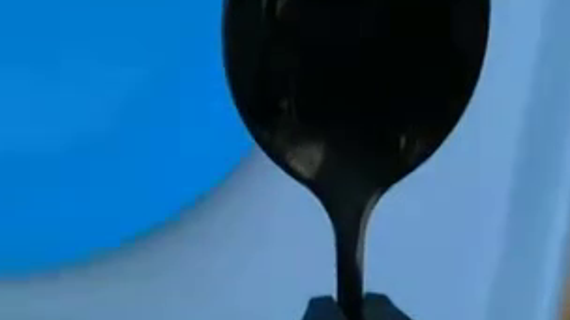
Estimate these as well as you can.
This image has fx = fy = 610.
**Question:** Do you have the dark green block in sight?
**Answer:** No

